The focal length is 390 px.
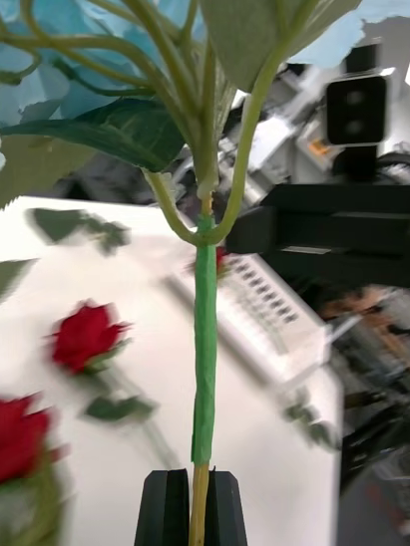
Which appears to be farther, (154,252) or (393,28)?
(393,28)

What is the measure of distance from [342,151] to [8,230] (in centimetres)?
47.6

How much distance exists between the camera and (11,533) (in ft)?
0.92

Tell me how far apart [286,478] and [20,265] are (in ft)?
1.70

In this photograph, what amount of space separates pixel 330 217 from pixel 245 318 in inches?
28.66

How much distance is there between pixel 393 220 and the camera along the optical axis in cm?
22.9

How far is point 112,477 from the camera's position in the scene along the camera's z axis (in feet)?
1.24

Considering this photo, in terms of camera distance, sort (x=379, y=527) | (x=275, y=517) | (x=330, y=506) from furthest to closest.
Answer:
(x=379, y=527)
(x=330, y=506)
(x=275, y=517)

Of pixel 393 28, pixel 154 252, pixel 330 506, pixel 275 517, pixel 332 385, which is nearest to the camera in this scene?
pixel 275 517

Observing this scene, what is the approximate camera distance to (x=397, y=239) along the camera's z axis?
0.742 feet

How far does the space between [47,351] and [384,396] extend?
44.83 inches

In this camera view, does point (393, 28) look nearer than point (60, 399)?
No

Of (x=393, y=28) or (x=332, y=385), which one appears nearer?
(x=332, y=385)

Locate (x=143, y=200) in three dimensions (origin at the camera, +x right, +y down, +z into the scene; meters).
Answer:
(-0.415, -0.484, 2.633)

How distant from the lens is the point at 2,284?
0.957ft

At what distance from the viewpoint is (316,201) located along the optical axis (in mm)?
255

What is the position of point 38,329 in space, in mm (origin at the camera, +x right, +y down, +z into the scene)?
(-199, 68, 458)

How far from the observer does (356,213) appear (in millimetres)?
241

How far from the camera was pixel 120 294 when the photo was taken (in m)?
0.65

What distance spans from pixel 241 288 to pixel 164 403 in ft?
1.74

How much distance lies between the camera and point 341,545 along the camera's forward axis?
6.380 ft

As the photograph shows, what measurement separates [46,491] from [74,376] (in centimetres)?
18.6

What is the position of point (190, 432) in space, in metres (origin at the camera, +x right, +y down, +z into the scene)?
(-0.020, 0.214, 0.513)
